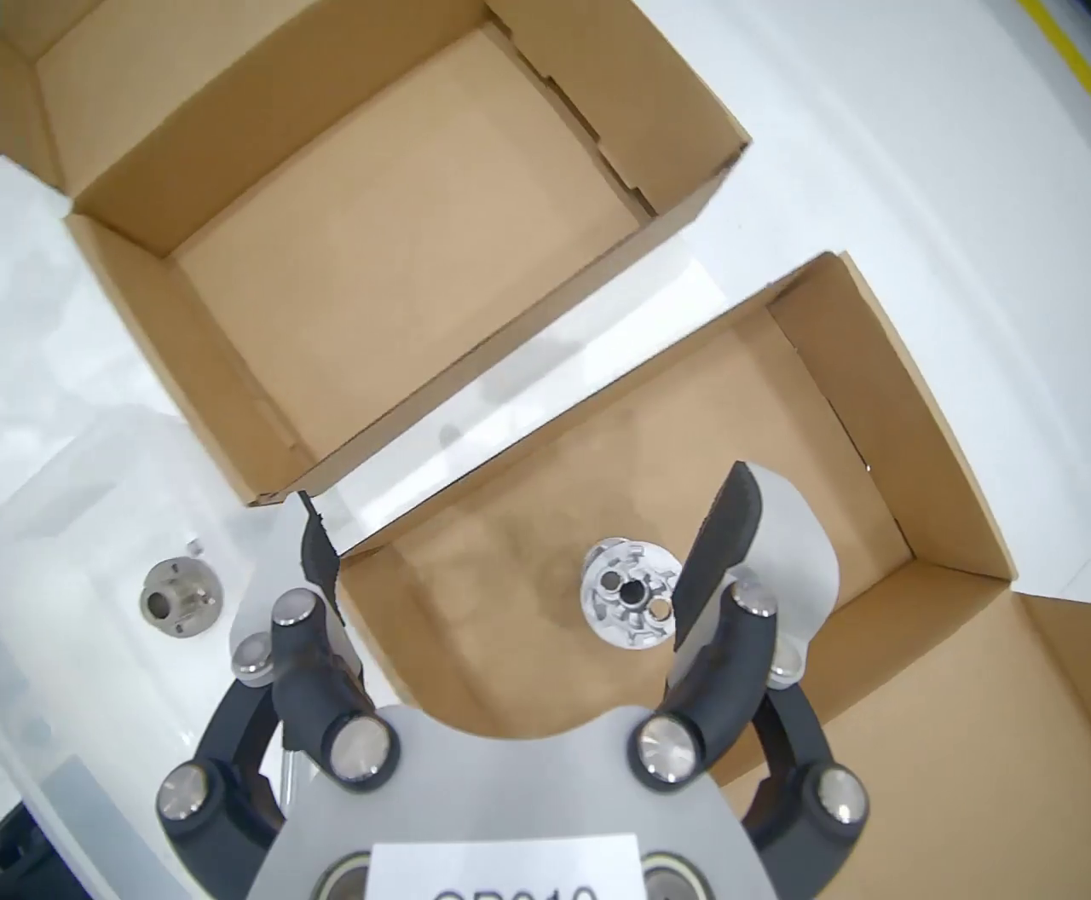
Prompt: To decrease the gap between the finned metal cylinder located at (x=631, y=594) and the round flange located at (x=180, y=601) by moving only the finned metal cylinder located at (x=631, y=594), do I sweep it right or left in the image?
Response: Left

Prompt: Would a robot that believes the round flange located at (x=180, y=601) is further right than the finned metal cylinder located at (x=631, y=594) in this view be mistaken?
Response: Yes

